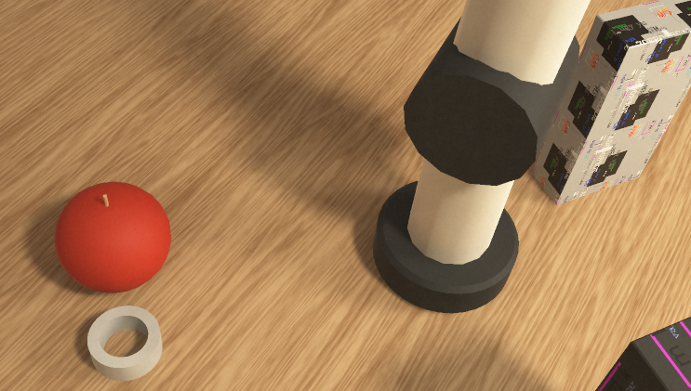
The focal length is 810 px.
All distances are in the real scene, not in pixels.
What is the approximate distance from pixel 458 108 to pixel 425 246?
0.509 feet

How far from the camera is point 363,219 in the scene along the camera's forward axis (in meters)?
0.661

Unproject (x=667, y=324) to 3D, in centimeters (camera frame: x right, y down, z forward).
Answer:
(24.8, 10.0, 62.2)

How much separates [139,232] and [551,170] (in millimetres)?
340

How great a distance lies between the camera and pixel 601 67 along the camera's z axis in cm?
58.5

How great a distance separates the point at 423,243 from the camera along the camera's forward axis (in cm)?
59.4

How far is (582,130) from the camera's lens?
0.626 m

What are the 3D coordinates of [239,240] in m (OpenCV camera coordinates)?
(-0.083, 0.035, 0.637)

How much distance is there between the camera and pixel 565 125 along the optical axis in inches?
25.35

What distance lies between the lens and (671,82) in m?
0.614

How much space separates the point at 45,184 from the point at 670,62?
490mm

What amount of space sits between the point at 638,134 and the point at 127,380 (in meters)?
0.435

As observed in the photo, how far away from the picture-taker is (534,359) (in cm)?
59.3

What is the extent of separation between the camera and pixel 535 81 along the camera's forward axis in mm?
458

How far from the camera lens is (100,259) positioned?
1.794 ft

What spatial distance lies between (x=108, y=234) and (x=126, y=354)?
87 mm

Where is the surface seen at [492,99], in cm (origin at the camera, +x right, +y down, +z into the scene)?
(8.2, -5.3, 45.1)

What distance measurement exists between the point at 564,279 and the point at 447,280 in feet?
0.371
